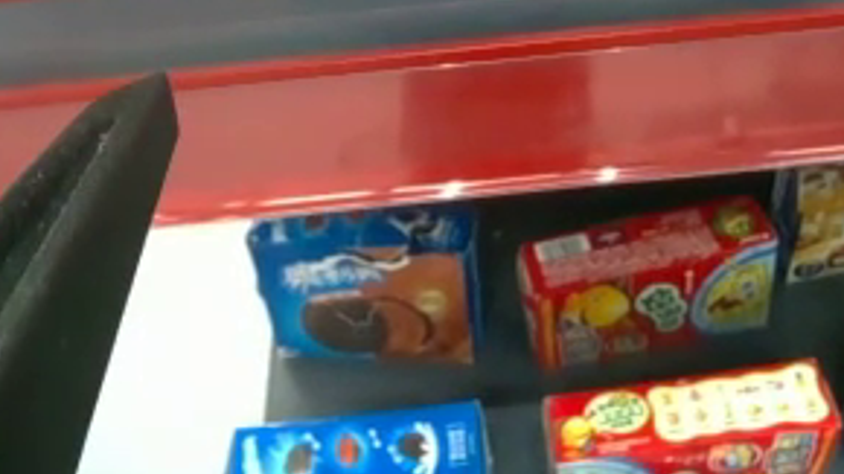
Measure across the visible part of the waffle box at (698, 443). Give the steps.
True size ≈ 14.6 cm
Edge pixels: (553, 464), (838, 424)
Size in pixels = √((838 - 553)² + (464 - 424)²) = 288 px
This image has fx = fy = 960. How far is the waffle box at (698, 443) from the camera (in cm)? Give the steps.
Depth = focal length × true size / size in pixels = 960 × 14.6 / 288 = 48.7 cm
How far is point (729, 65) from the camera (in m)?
0.230
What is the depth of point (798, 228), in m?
0.567
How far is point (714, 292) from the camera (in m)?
0.561
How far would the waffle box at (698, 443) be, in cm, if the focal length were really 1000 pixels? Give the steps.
Depth = focal length × true size / size in pixels = 1000 × 14.6 / 288 = 50.7 cm
